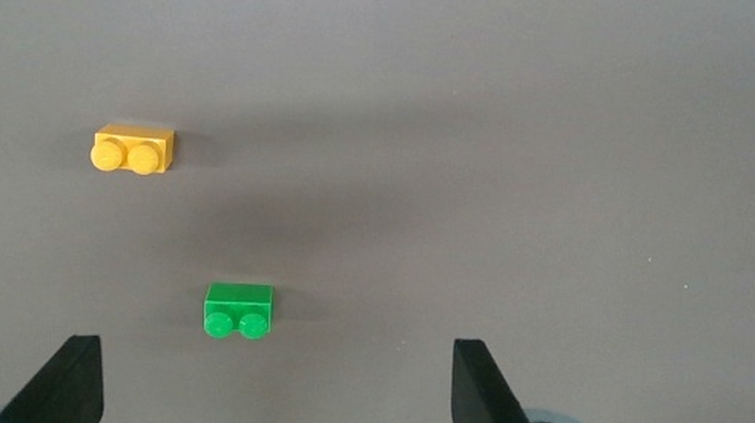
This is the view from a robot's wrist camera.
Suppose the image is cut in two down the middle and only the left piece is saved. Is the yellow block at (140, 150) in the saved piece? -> yes
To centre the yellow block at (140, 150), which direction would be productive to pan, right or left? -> left
